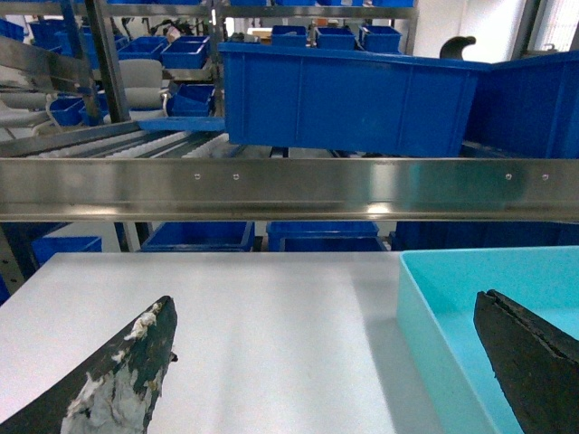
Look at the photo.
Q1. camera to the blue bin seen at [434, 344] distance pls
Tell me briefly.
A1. Approximately 35.1cm.

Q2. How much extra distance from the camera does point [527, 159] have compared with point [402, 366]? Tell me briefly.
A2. Roughly 11.6cm farther from the camera.

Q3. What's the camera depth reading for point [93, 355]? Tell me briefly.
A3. Approximately 7.5cm.

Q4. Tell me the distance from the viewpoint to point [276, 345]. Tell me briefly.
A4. Roughly 44.9cm from the viewpoint.

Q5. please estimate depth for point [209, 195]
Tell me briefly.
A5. I'd estimate 55.7cm.

